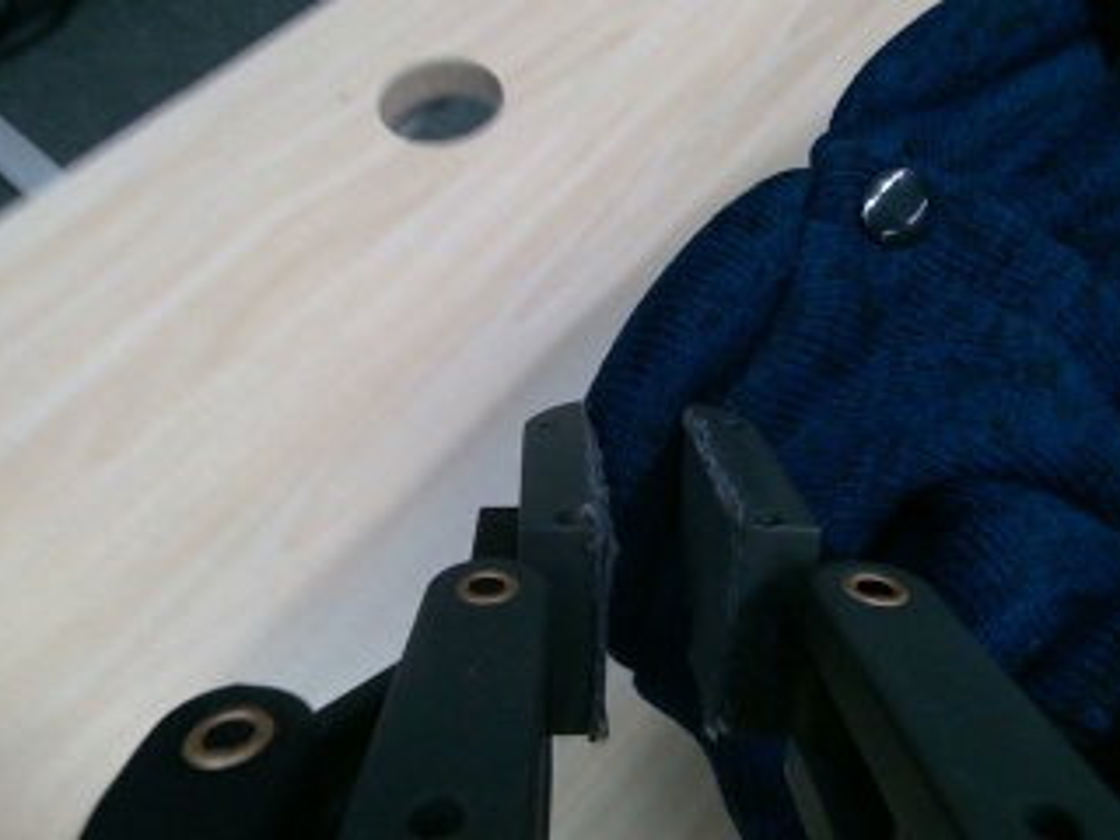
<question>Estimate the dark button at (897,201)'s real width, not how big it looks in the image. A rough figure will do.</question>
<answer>1 cm</answer>
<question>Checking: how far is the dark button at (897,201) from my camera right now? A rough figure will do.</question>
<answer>11 cm</answer>
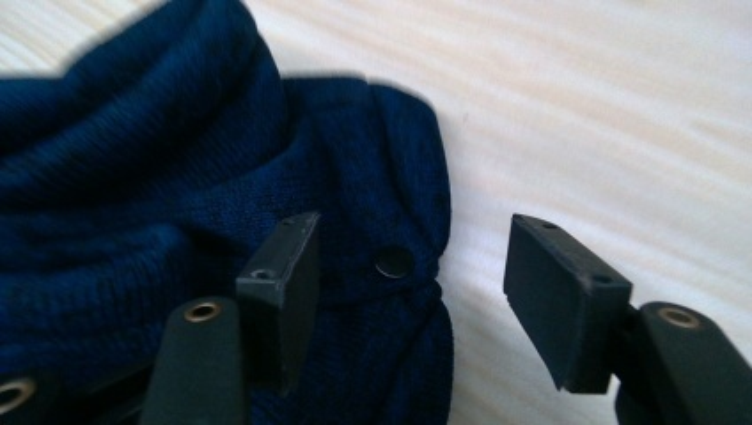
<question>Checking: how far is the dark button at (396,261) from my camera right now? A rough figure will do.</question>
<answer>13 cm</answer>
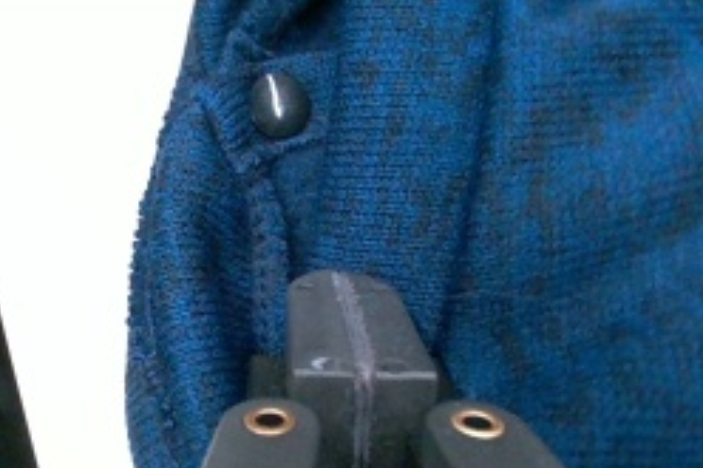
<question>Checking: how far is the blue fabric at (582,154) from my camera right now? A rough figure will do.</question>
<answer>11 cm</answer>
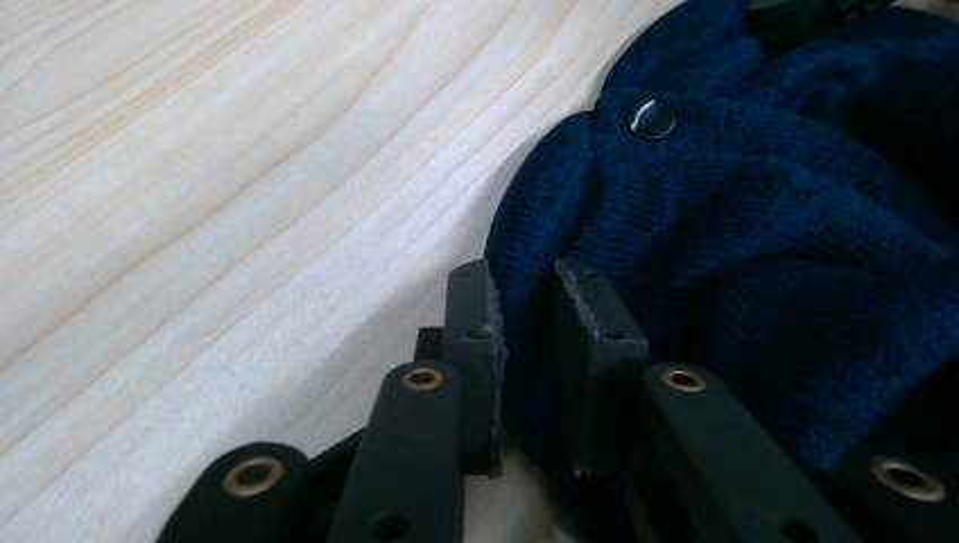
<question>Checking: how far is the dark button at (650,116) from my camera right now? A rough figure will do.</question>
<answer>11 cm</answer>
